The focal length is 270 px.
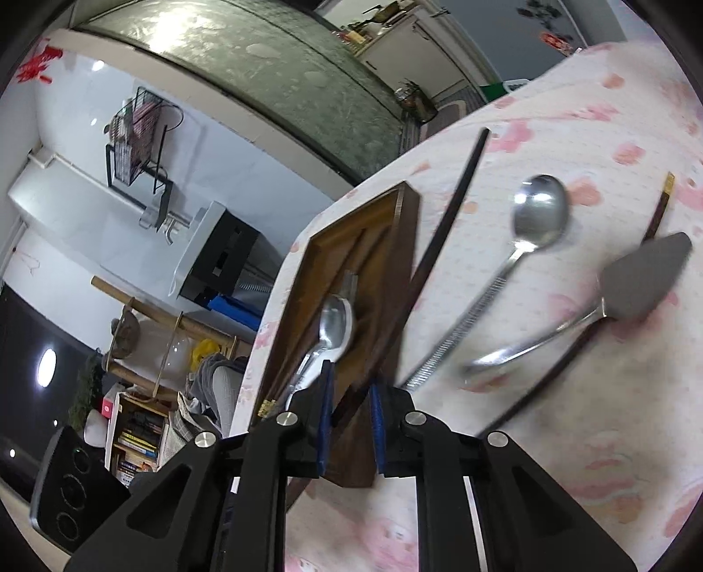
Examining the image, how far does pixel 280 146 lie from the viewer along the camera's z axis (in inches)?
30.61

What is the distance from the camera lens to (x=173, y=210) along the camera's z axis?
1.044 meters

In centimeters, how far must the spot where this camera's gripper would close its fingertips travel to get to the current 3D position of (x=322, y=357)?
10.8

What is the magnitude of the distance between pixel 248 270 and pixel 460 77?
2.019 meters

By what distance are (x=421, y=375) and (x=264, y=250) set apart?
1.185m

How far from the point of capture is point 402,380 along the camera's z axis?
0.610 feet

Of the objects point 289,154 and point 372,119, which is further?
point 372,119

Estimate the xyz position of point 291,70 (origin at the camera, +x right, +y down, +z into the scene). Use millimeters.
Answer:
(-294, -1126, 967)

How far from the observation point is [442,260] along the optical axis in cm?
20.9

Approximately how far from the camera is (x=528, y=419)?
0.107m

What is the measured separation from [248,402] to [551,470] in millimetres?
389

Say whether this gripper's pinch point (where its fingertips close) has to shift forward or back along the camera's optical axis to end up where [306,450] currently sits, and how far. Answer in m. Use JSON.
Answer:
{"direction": "back", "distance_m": 0.058}

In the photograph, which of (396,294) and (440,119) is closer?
(396,294)

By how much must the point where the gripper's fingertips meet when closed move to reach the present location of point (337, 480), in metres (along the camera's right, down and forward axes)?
(-0.009, 0.082, 0.015)

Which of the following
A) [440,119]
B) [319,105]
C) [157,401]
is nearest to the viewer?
[319,105]

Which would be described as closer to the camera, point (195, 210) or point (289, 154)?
point (289, 154)

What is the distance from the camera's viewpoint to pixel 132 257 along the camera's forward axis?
102.7cm

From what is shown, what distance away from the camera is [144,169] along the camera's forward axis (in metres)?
0.769

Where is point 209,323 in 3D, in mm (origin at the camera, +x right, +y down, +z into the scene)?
(-729, 136, 1256)

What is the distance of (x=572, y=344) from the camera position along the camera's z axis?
104 mm

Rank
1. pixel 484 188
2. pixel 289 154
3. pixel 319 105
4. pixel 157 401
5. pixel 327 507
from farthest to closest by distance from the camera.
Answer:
1. pixel 157 401
2. pixel 319 105
3. pixel 289 154
4. pixel 484 188
5. pixel 327 507

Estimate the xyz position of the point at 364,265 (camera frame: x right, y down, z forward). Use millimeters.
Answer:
(14, -32, 277)

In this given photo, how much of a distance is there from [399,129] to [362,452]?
6.078 ft

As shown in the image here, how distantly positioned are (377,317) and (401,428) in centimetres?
12.1

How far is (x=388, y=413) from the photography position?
86 mm

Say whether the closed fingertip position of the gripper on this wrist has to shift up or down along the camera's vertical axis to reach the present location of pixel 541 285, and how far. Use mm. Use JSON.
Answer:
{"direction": "up", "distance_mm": 43}

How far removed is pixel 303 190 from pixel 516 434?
2.960 ft
